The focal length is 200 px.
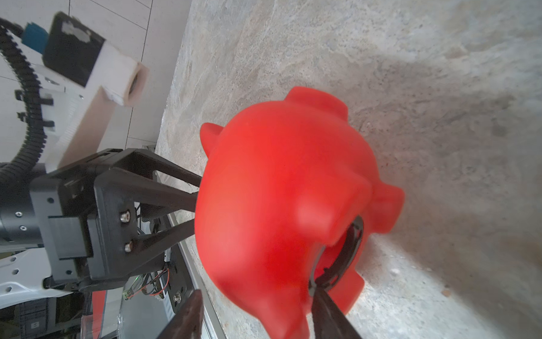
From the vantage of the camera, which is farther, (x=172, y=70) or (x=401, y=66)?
(x=172, y=70)

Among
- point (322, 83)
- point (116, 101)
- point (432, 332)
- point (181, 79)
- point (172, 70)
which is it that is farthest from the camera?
point (172, 70)

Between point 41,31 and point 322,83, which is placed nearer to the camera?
point 41,31

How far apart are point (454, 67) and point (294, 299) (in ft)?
0.481

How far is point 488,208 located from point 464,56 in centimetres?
7.8

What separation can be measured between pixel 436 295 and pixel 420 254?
2.1cm

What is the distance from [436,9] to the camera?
0.135 m

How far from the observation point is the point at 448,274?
115mm

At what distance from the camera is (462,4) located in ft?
0.418

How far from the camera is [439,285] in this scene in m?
0.117

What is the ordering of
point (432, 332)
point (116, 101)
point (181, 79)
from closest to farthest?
point (432, 332), point (116, 101), point (181, 79)

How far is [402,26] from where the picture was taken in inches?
5.76

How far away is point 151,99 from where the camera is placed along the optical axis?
51.7cm

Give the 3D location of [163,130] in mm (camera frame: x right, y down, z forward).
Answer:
(-248, -82, 455)

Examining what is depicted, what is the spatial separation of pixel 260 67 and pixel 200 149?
156 millimetres

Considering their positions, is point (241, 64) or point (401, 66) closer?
point (401, 66)

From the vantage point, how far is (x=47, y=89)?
0.414 ft

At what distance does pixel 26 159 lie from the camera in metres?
0.123

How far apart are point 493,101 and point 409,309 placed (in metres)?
0.115

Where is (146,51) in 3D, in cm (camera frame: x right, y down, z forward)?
(-28.9, -25.3, 46.6)

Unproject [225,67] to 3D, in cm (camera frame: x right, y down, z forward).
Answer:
(-6.7, -13.5, 29.5)

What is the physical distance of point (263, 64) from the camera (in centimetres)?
23.8

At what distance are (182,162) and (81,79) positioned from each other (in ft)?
0.836
